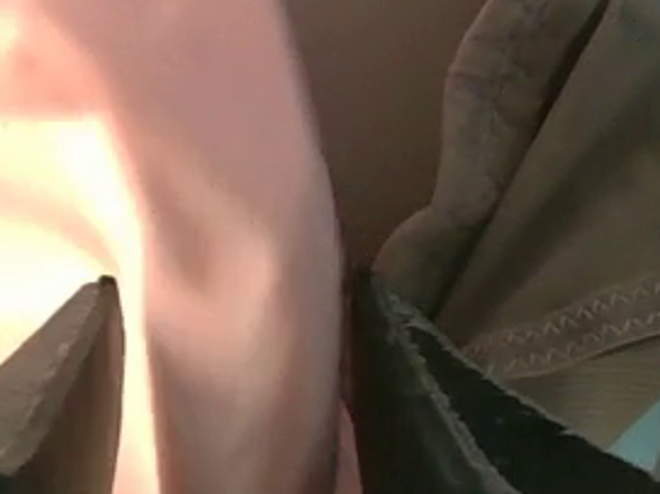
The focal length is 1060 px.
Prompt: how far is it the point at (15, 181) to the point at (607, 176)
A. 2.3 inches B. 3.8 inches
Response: B.

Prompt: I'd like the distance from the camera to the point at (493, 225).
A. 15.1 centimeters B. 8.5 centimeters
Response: A.

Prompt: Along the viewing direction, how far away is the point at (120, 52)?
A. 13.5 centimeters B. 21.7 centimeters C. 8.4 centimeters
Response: A.

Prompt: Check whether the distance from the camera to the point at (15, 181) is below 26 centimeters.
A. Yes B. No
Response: A.

